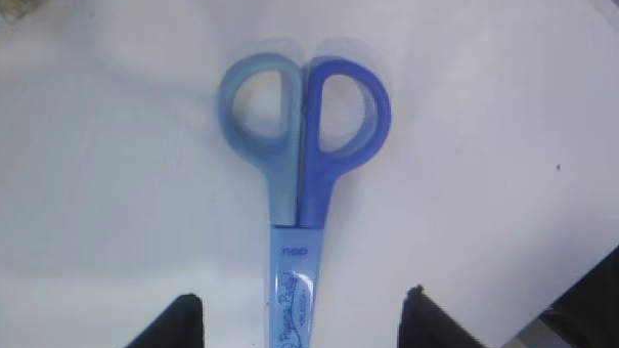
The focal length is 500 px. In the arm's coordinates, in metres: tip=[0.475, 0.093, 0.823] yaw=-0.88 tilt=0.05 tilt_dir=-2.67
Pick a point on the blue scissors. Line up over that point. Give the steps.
Blue scissors: pixel (302, 172)
Going straight down, the gripper lands at: (302, 232)
Offset right in the picture ≈ 0.000 m
Offset up in the picture ≈ 0.020 m
Picture right, in the arm's axes = (cos(yaw), sin(yaw)) = (cos(-0.88), sin(-0.88)) = (0.637, -0.771)
Picture up, in the arm's axes = (-sin(yaw), cos(yaw)) = (0.771, 0.637)
Move = offset right * picture right + offset up * picture up = 0.000 * (0.637, -0.771) + 0.020 * (0.771, 0.637) = (0.015, 0.013) m
New position = tip + move = (0.475, 0.093) + (0.015, 0.013) = (0.490, 0.106) m
Distance to move = sqrt(0.015^2 + 0.013^2) = 0.01985 m
Lined up to begin with (within 0.02 m)? 0.01985 < 0.02, so yes
